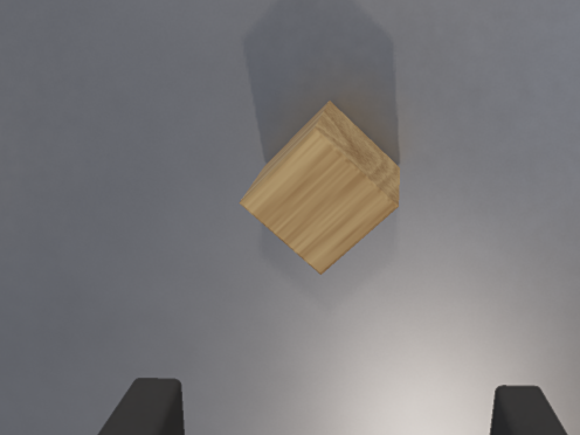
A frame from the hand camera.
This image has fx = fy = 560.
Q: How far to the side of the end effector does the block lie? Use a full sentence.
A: The left/right gap between the gripper fingers and the block measures 0.005 m to the left.
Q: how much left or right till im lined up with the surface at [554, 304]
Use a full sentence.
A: The TCP must translate sideways to align with the surface at [554, 304], by 0.076 m to the right.
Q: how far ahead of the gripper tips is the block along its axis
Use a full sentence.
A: To be level with the block, the gripper must still advance 0.065 m.
